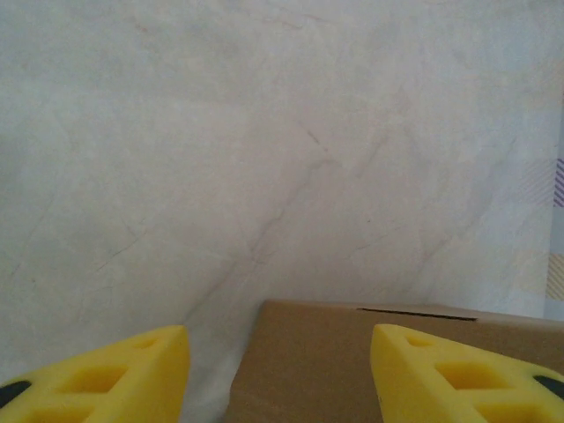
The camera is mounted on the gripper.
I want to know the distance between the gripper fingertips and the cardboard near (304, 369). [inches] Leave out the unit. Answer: 1.9
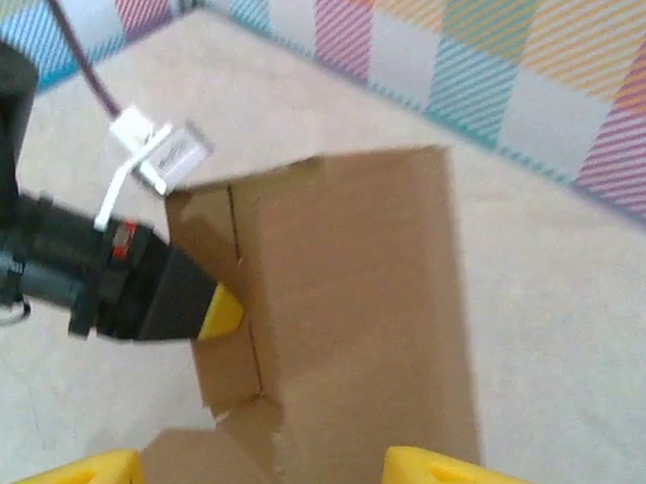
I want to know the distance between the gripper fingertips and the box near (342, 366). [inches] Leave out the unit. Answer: 2.5
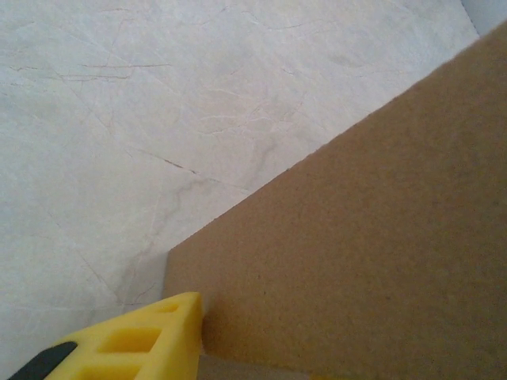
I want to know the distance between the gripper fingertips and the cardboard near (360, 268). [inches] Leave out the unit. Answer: 2.0
